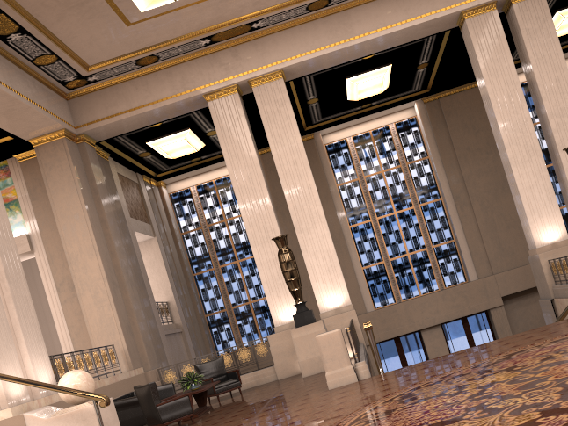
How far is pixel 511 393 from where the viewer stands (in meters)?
6.40

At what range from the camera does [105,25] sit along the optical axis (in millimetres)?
14770

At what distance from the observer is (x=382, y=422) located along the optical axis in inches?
270

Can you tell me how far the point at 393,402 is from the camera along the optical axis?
7904mm

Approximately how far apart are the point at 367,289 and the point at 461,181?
14.0ft

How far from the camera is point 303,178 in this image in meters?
16.8

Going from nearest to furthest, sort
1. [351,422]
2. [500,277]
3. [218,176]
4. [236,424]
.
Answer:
[351,422], [236,424], [500,277], [218,176]

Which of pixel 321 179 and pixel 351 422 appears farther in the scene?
pixel 321 179

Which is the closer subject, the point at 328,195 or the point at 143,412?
the point at 143,412

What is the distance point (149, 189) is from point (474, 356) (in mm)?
14738

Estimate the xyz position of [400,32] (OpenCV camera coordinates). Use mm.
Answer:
(2503, -3831, 16988)

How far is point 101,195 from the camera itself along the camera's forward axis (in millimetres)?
17289

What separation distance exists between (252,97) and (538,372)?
12513 mm

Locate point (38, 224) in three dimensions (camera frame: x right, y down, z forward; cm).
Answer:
(-539, 27, 1724)

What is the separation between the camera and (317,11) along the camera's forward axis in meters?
16.9

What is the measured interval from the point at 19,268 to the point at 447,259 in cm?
1459

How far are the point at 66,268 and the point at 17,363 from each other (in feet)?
20.5

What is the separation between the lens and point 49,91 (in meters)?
16.3

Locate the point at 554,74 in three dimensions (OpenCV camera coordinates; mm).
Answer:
(5705, -2911, 16537)

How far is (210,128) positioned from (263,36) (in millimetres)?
4077

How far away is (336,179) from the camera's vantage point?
24143 millimetres

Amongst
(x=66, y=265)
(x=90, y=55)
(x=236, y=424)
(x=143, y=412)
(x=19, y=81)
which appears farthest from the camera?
(x=66, y=265)

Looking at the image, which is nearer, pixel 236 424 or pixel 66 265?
pixel 236 424
